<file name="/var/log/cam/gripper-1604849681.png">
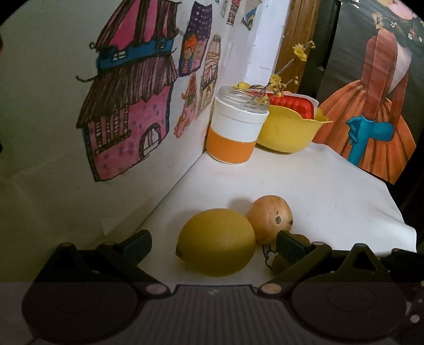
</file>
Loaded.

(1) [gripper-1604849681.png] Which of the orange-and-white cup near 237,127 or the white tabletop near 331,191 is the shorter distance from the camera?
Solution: the orange-and-white cup
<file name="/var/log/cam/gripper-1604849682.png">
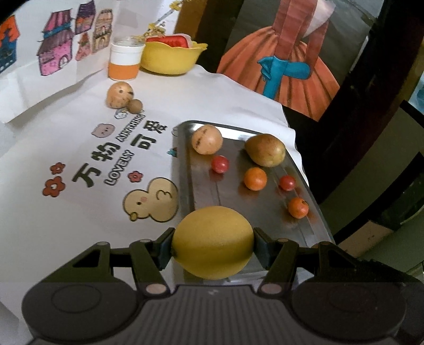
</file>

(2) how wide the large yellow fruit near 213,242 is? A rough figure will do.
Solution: 54 millimetres
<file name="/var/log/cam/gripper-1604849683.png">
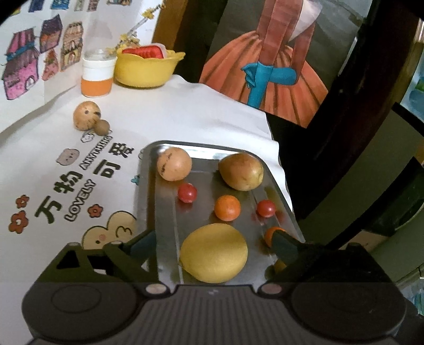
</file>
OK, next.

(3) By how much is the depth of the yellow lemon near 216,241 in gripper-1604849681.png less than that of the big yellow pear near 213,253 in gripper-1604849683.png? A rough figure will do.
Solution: 30 millimetres
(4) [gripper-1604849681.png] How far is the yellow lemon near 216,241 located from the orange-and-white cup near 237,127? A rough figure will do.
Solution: 189 millimetres
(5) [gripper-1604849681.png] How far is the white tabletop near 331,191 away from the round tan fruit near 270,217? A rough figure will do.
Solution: 219 millimetres
